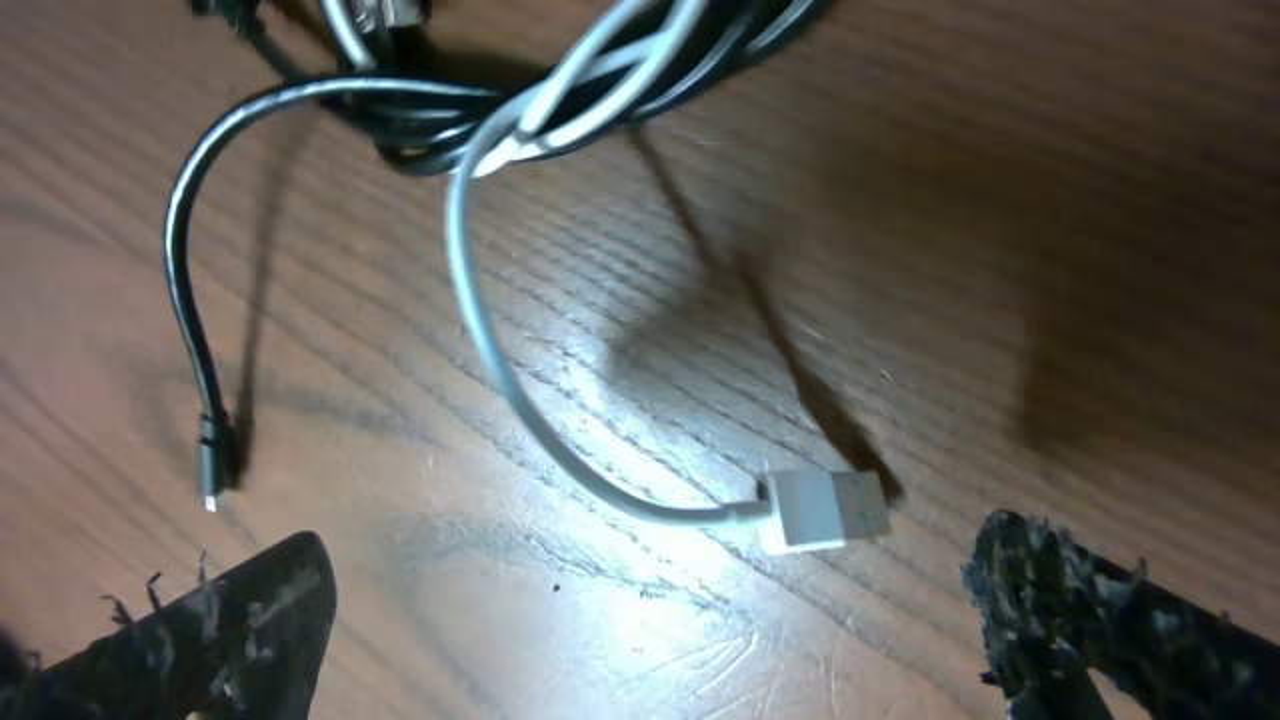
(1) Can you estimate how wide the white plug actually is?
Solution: approx. 0.014 m
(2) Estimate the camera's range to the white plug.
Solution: approx. 0.116 m
